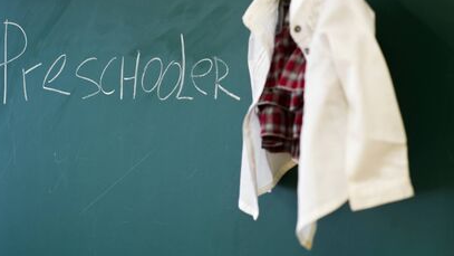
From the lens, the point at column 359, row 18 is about 1.026 metres away.
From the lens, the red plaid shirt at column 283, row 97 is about 1.143 metres away.
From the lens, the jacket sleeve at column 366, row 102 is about 0.993 metres away.
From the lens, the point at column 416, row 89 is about 1.172 metres away.
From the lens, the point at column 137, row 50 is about 1.382 metres away.
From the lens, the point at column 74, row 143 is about 1.428 metres away.
